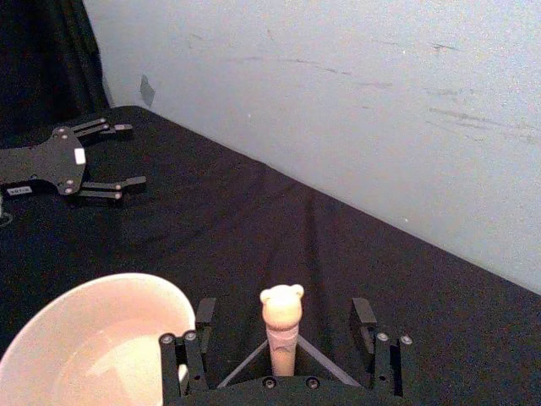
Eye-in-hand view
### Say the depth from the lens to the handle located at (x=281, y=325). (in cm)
14.3

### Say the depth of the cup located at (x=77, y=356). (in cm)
27.4

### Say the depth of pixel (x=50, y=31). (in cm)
76.3

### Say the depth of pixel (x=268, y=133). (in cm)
54.1

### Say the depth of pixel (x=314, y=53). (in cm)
41.6

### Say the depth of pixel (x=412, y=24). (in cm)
32.5

